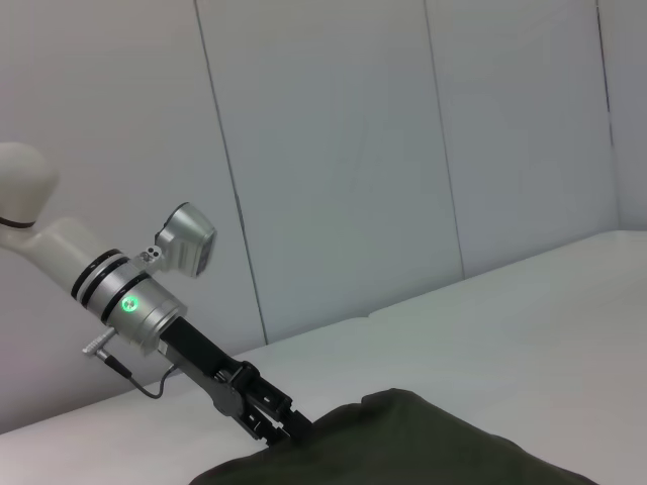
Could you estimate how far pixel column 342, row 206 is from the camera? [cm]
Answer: About 96.5 cm.
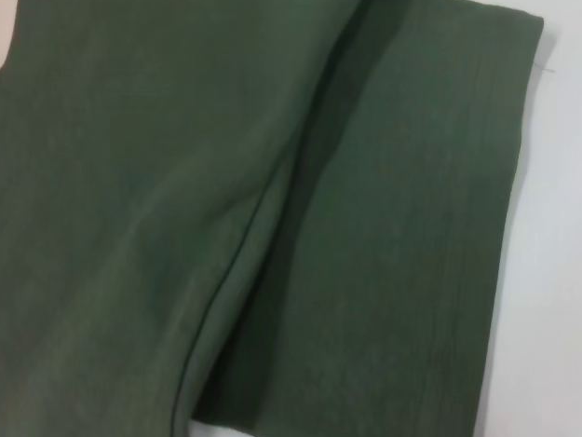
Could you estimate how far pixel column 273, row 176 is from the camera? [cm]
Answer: About 21.5 cm.
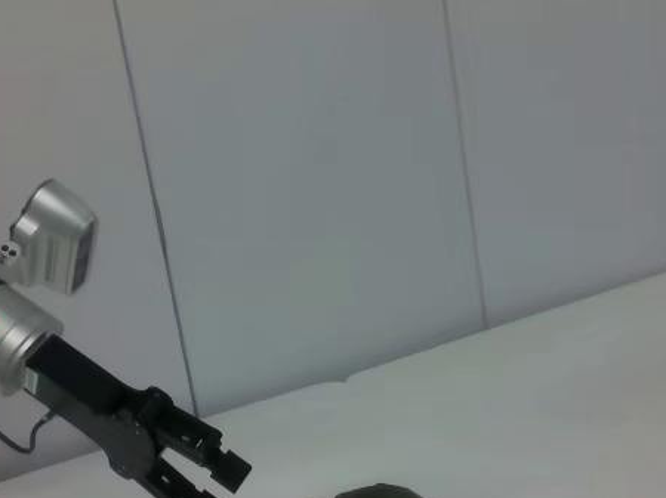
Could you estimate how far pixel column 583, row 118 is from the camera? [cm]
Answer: About 113.6 cm.
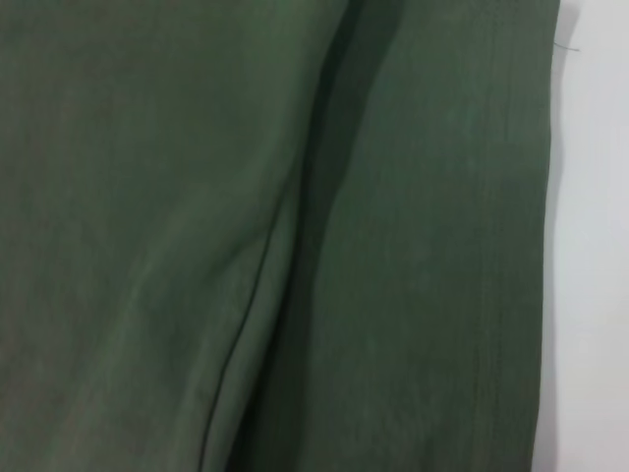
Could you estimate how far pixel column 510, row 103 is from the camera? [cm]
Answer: About 20.9 cm.
